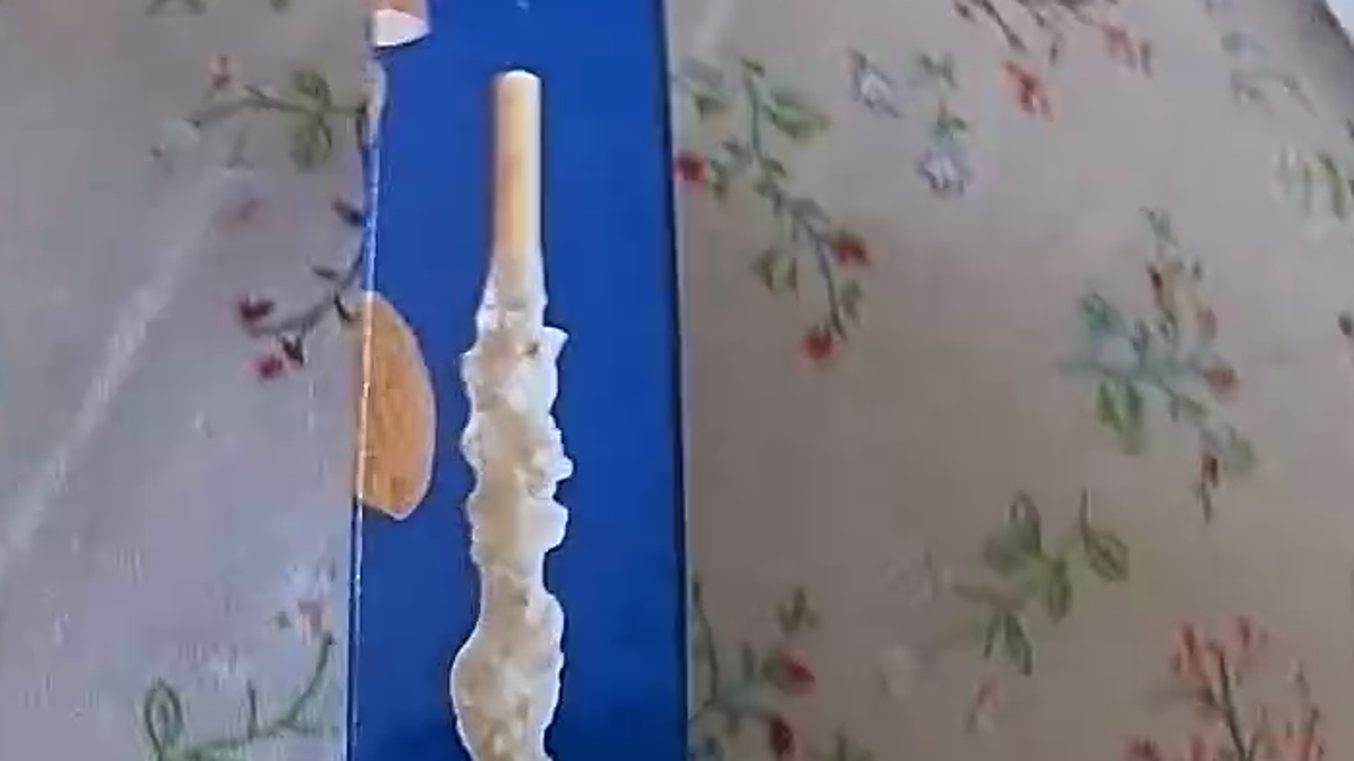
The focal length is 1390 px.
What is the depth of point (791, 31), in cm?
21.3
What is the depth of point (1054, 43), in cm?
23.0
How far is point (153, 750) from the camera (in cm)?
15.8
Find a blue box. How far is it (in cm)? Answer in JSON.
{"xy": [518, 399], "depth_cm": 9.5}
